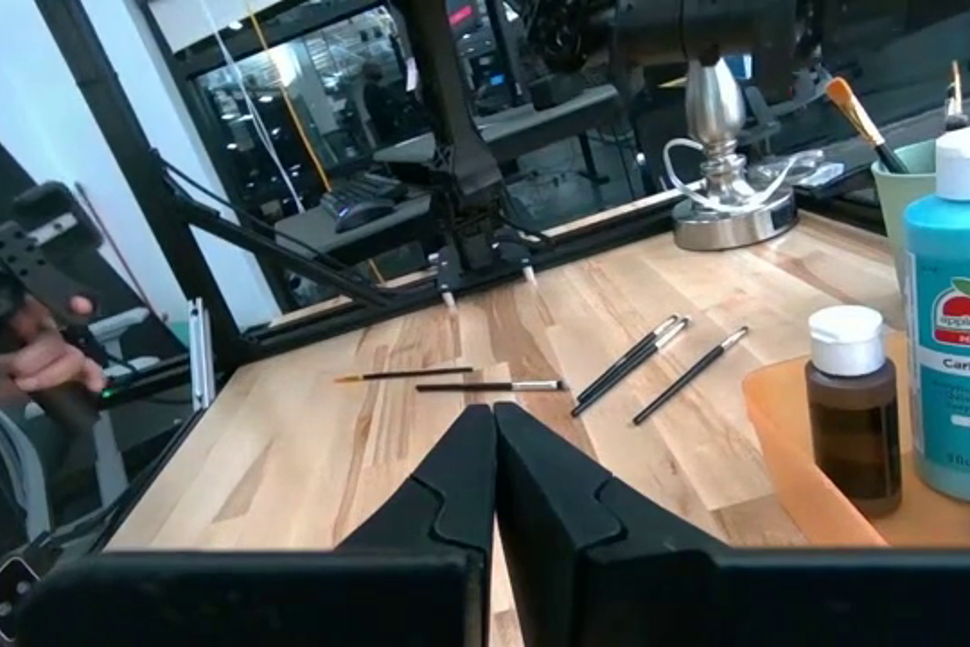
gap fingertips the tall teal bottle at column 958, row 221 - 220 mm.
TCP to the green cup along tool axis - 273 mm.
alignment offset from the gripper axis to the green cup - 275 mm to the right, 7 mm up.
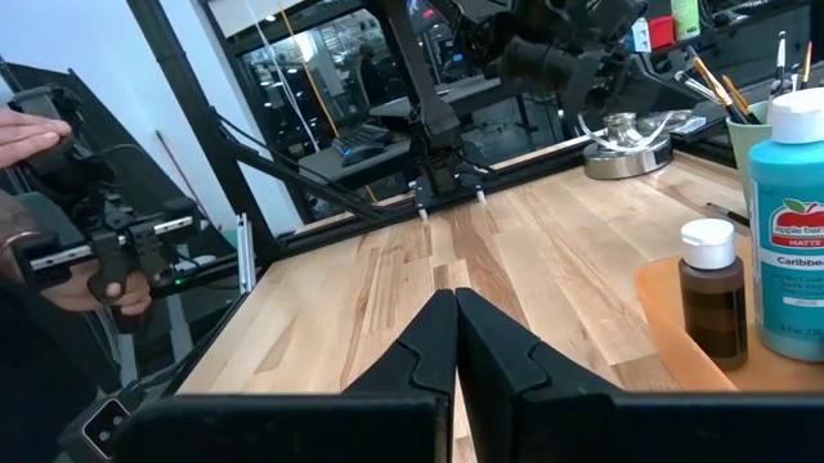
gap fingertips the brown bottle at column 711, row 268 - 213 mm.
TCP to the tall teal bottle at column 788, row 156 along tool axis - 123 mm.
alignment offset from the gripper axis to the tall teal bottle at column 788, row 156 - 183 mm to the right, 16 mm up.
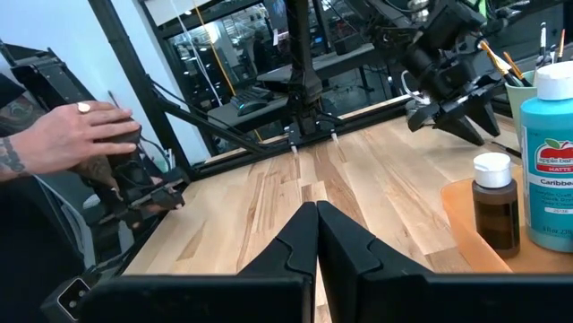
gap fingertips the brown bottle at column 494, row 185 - 212 mm.
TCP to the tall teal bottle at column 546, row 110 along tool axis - 123 mm.
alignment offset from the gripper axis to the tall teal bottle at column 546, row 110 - 182 mm to the right, 15 mm up.
